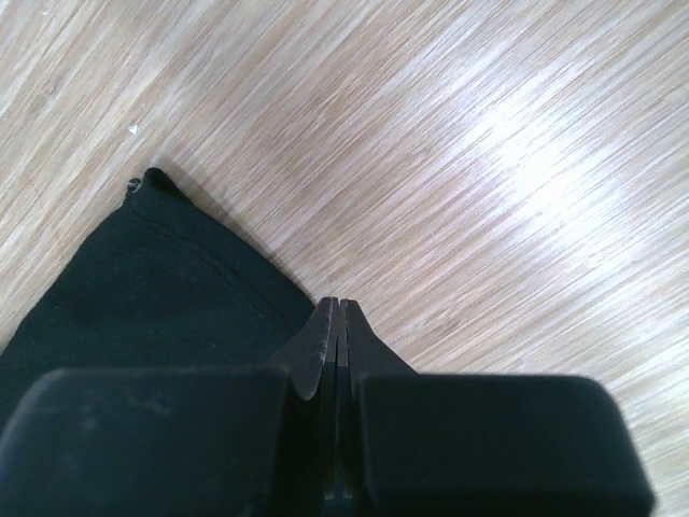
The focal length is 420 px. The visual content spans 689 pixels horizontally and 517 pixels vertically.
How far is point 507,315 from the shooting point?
0.17 meters

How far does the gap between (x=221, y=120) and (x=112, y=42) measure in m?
0.04

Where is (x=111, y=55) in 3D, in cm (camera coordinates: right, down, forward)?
(-8.3, -7.2, 14.8)

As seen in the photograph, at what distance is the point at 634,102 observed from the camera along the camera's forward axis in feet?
0.45

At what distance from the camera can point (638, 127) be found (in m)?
0.14

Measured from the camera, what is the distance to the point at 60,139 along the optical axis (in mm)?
161

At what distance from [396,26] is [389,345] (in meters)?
0.12

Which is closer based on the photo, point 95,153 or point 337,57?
point 337,57

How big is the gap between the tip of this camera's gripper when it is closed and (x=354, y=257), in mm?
26

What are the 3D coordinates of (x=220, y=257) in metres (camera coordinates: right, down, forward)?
(-0.050, 0.000, 0.169)

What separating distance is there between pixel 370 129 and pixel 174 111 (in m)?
0.07

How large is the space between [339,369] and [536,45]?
121 mm

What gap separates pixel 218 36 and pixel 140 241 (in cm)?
8.4

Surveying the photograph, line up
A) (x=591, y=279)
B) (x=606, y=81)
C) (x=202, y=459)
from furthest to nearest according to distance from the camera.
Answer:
(x=591, y=279)
(x=606, y=81)
(x=202, y=459)

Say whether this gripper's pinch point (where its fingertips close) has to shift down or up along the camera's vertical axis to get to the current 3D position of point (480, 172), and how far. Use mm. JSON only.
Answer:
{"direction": "up", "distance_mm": 48}

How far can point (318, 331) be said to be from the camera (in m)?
0.11

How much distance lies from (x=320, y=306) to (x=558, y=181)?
0.10 meters

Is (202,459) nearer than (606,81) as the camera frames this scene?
Yes

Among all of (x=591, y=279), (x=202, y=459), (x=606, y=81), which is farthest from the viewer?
(x=591, y=279)

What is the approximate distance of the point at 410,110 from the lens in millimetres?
145

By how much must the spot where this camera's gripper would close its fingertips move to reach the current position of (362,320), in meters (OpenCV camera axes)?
(0.007, -0.001, -0.031)

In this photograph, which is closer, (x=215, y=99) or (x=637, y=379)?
(x=215, y=99)

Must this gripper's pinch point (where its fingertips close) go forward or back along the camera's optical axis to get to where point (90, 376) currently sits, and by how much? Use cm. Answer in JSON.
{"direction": "back", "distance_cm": 11.5}

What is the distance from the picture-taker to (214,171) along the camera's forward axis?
15.9 cm

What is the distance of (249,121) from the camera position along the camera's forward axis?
15.1 centimetres

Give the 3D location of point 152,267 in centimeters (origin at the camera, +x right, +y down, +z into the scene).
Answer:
(-8.0, 0.4, 17.3)

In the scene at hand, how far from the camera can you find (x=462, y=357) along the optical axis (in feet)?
0.58
